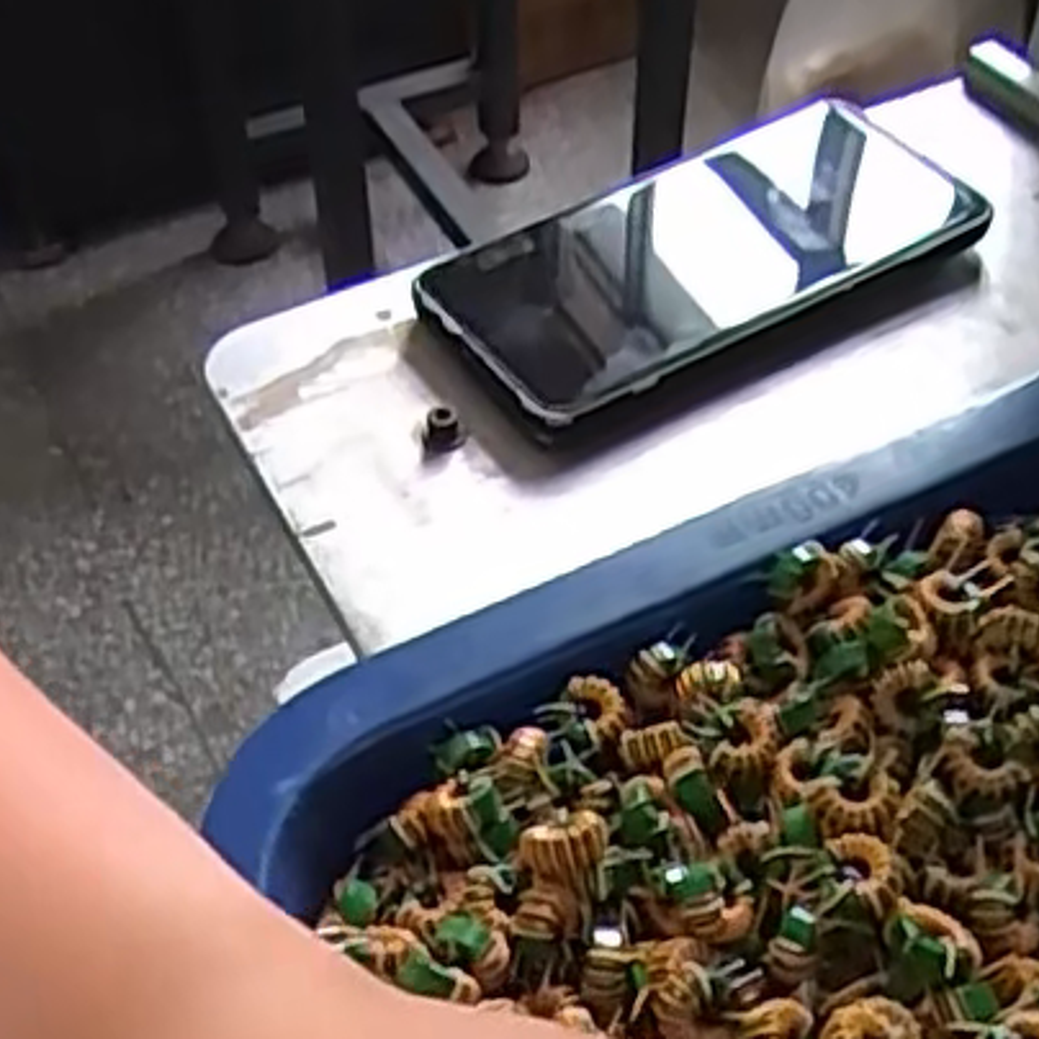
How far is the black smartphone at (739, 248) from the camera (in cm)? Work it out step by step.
Opposite edges: (470, 359), (919, 151)
True size parallel to the image plane ≈ 14.5 cm
Size in pixels = sqrt((919 - 470)^2 + (359 - 151)^2) = 495 px
Focal length ≈ 1440 px
Depth = focal length * true size / size in pixels = 1440 * 14.5 / 495 = 42.2 cm
